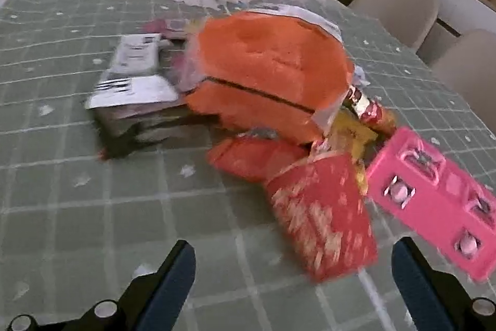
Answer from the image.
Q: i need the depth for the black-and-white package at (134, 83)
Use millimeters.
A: 255 mm
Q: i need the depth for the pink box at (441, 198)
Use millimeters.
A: 282 mm
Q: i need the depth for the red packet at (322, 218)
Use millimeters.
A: 199 mm
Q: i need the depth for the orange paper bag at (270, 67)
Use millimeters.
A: 265 mm
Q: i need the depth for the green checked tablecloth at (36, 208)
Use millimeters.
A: 180 mm
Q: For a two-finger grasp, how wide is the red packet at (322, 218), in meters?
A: 0.057 m
